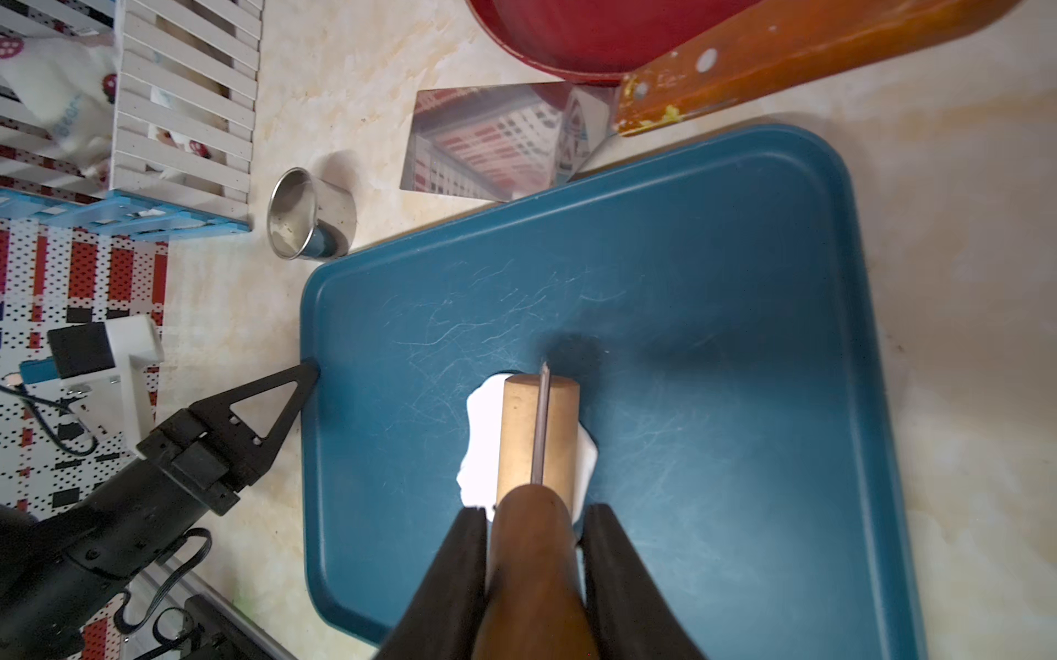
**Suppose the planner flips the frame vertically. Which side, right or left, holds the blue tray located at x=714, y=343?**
Right

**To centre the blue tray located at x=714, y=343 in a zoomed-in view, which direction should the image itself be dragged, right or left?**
Left

